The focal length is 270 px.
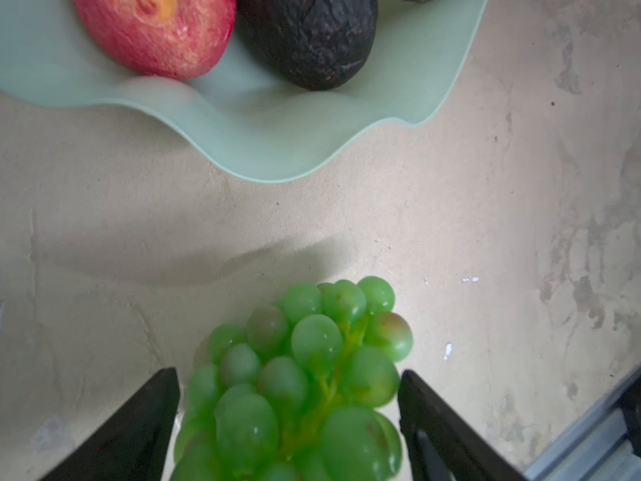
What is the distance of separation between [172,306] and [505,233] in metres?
0.235

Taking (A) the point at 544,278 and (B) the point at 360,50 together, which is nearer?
(B) the point at 360,50

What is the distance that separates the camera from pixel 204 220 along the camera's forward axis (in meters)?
0.134

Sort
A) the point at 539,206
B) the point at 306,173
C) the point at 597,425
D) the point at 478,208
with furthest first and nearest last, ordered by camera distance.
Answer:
the point at 597,425, the point at 539,206, the point at 478,208, the point at 306,173

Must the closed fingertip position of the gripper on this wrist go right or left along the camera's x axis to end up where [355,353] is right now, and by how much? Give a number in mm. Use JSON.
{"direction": "right", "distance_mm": 24}

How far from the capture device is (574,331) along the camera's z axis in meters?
0.252

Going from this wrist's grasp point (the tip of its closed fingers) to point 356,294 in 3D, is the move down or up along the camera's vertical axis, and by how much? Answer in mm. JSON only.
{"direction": "up", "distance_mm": 28}

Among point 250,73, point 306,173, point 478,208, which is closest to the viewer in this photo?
point 306,173

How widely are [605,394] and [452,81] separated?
0.972 feet

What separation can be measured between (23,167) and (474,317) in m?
0.275

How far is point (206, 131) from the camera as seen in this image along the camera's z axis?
8.0 centimetres

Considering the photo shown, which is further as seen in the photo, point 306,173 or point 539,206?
point 539,206

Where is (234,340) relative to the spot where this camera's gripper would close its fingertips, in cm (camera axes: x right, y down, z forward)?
(-2.7, -0.6, 2.6)

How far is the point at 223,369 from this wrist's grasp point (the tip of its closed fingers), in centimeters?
3.0

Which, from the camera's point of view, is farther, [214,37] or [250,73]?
[250,73]

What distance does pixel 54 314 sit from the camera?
10.8 cm

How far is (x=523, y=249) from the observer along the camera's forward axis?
0.229 m

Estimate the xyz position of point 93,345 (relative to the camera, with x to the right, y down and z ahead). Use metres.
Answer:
(-0.107, 0.046, 0.115)

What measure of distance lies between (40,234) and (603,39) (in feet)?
1.476

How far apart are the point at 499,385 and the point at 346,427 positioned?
7.59 inches

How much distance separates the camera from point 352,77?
0.142 m

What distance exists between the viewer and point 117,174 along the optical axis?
0.119 metres

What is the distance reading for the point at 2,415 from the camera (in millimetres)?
101

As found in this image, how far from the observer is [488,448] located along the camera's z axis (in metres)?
0.069

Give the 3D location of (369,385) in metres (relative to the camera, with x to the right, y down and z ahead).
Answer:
(0.015, 0.043, 0.090)

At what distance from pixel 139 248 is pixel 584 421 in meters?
0.356

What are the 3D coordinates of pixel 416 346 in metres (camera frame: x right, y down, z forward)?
(0.061, 0.065, 0.188)
